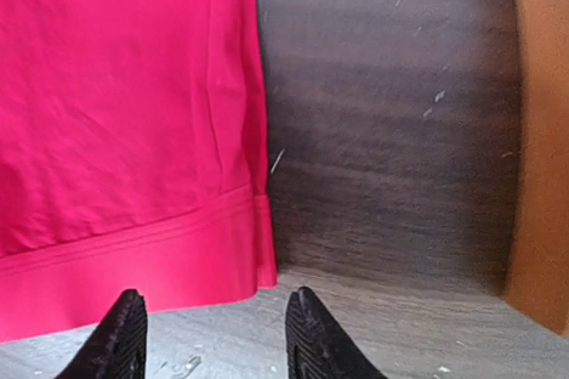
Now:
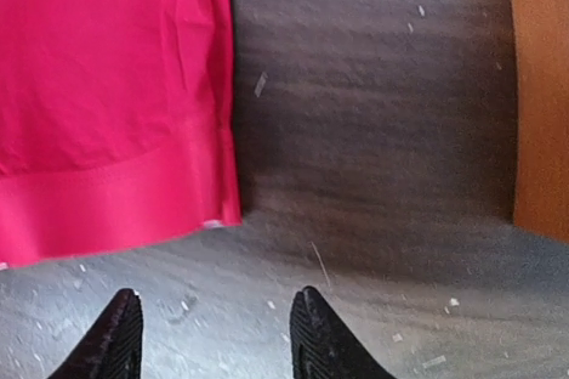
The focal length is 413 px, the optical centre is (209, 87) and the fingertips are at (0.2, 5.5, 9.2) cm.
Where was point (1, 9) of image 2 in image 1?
[6, 57]
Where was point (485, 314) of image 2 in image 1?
[472, 378]
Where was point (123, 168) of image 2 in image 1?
[145, 232]
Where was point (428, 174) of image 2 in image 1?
[431, 254]
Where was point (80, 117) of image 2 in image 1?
[100, 179]
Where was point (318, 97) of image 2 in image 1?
[332, 178]
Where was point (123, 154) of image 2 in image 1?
[146, 219]
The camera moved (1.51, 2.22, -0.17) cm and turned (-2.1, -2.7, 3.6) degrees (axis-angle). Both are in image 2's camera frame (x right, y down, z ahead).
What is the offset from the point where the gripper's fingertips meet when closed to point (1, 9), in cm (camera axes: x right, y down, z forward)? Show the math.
Match in image 1: (6, 57)
Lens distortion: too large to triangulate
Depth by eye: about 19.2 cm
Right of the camera: about -10.7 cm
Down from the camera: about -4.0 cm
From the fingertips = (right, down, depth) - fingertips = (-10.7, -4.0, 19.2) - (0.2, 5.5, 9.2) = (-10.9, -9.5, 10.0) cm
Between the fingers? no
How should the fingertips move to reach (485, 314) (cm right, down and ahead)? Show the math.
Match in image 1: (472, 378)
Lens distortion: too large to triangulate
Depth by eye: about 11.5 cm
Right of the camera: about 10.5 cm
Down from the camera: about 8.6 cm
From the fingertips = (right, down, depth) - fingertips = (10.5, 8.6, 11.5) - (0.2, 5.5, 9.2) = (10.3, 3.1, 2.3) cm
Between the fingers? no
